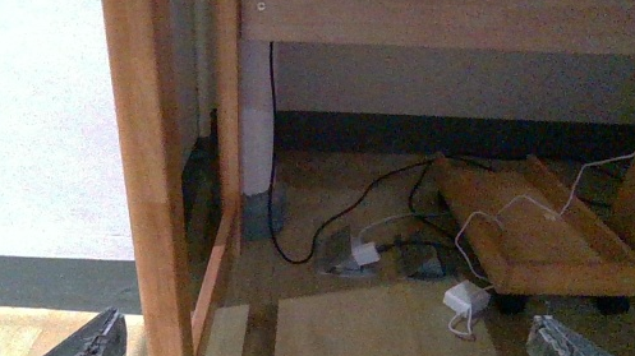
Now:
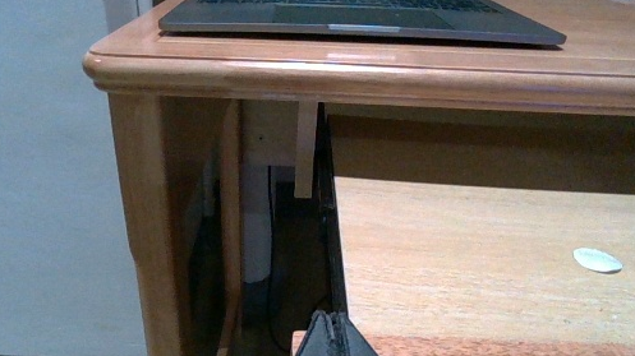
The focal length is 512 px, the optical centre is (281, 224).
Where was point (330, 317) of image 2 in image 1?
on the gripper
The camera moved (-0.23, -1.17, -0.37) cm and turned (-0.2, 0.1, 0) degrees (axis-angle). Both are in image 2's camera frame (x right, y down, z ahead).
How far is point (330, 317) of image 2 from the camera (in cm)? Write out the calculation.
Match in image 1: it moves with the camera, so can't triangulate
Depth by eye ≈ 9.6 cm
